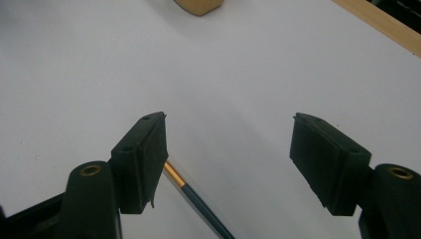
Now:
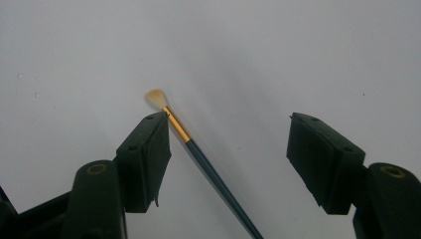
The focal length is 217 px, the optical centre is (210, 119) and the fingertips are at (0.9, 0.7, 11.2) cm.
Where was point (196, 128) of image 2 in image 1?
[190, 173]
